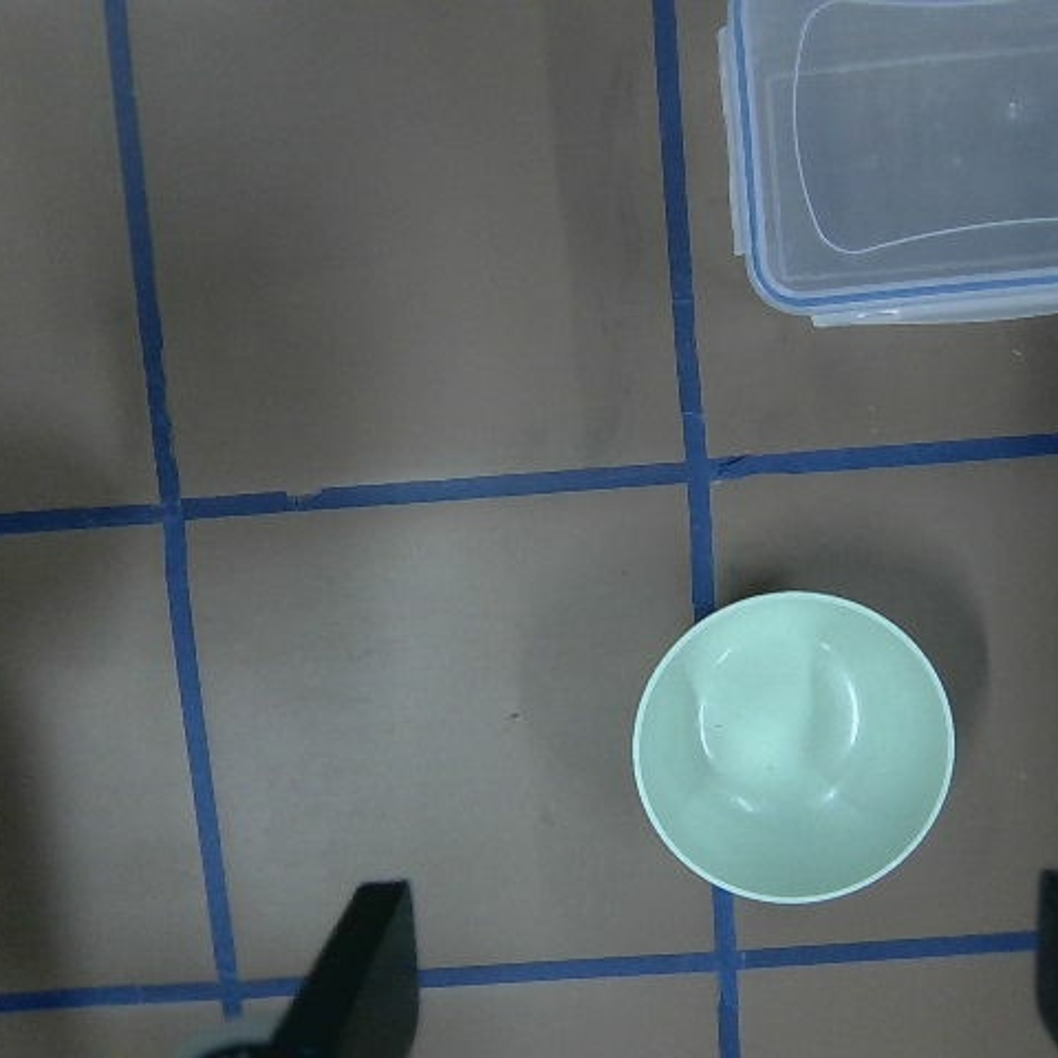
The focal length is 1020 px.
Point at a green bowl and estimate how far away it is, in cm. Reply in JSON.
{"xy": [794, 726], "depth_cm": 47.9}
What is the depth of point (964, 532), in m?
0.471
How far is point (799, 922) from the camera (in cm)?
49.5
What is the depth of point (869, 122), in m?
0.374
